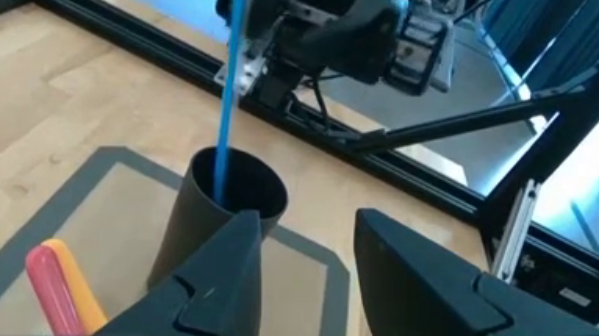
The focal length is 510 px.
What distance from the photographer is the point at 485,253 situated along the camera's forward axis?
0.719 metres

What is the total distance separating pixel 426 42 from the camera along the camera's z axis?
34.9cm

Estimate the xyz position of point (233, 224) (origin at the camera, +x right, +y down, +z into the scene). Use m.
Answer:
(-0.013, 0.011, 0.097)

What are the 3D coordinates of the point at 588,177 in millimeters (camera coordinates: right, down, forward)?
(2079, 61, 3835)

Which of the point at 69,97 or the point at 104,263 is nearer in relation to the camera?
the point at 104,263

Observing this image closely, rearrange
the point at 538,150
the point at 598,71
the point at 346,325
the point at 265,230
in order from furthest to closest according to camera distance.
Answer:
the point at 538,150
the point at 598,71
the point at 346,325
the point at 265,230

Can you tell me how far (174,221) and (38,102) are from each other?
27.5 centimetres

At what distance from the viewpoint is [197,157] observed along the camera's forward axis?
364 mm

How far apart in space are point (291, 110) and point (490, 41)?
517.5 centimetres

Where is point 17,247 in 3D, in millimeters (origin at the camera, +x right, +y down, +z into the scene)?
(-223, 63, 385)

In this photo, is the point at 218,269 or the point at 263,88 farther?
the point at 263,88

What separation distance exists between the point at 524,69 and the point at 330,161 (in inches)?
183.51

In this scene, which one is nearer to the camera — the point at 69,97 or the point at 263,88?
the point at 69,97

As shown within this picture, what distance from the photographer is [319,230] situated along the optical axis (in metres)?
0.587

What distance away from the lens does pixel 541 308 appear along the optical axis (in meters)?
0.068

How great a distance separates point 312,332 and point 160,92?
36.1 centimetres

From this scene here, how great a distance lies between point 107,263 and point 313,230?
24.1 centimetres

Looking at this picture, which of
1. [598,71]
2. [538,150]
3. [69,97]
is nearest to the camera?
[69,97]

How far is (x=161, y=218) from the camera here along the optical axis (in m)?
0.483

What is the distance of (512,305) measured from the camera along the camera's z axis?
0.068m

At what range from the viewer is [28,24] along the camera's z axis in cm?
62.4

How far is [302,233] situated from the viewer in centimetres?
56.7

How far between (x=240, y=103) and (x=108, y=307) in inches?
15.20
